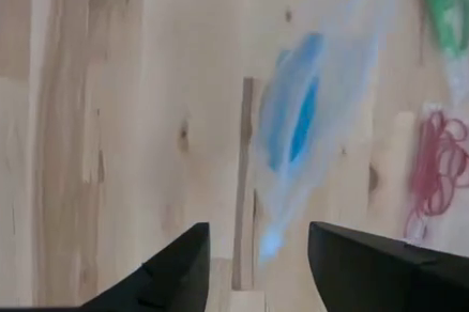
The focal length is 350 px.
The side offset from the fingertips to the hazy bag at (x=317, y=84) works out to 0.07m right.
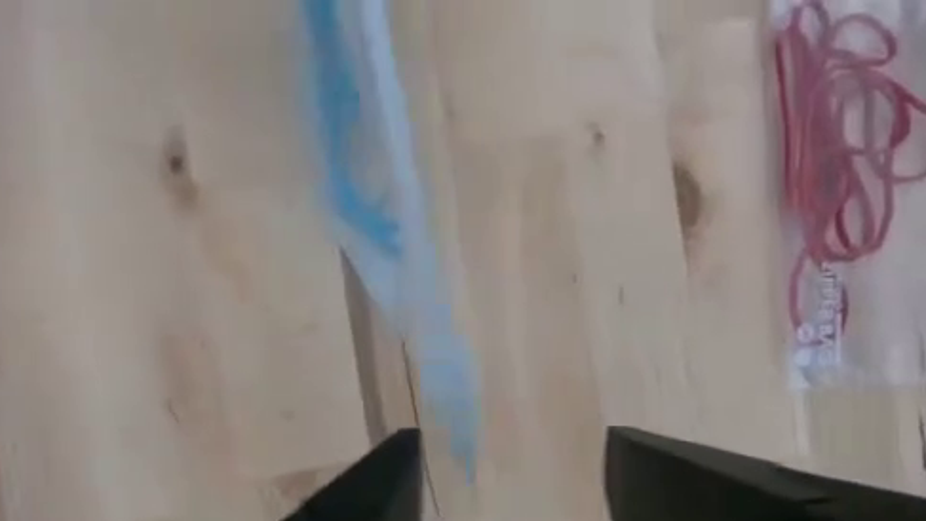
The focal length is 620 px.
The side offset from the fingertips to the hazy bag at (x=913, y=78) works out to 0.18m right.
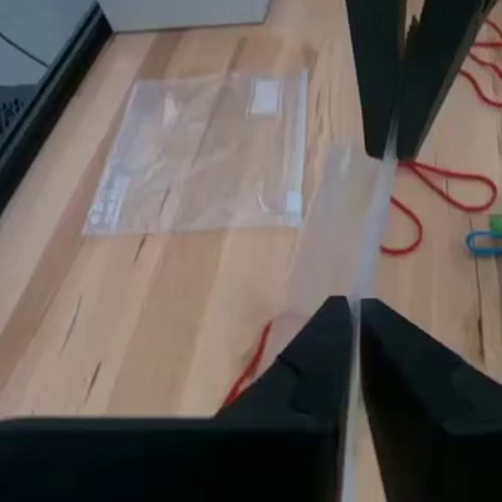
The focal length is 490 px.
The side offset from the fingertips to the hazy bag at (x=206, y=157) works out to 0.09m left.
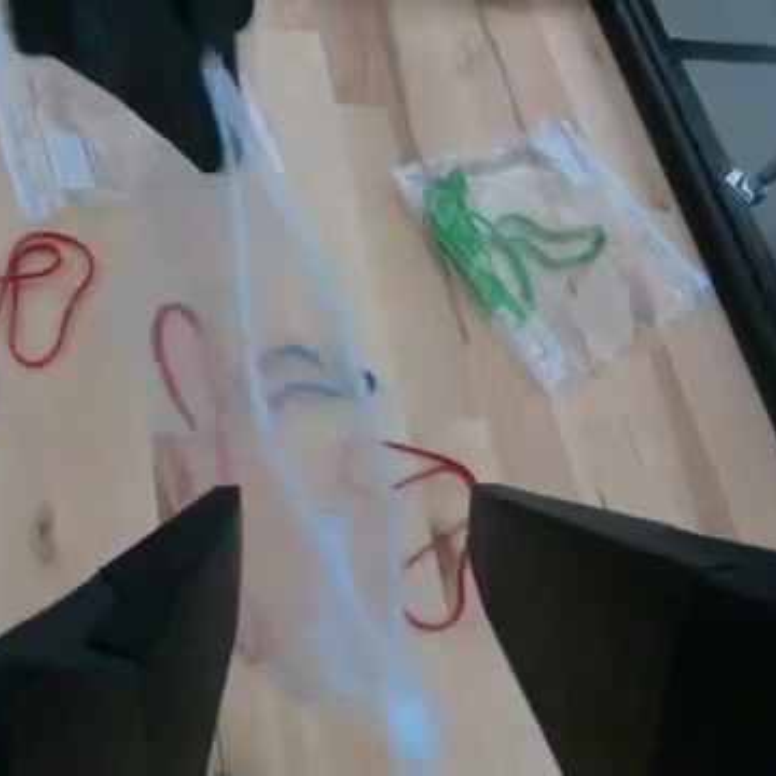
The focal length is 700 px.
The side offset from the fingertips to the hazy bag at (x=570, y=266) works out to 0.16m right.
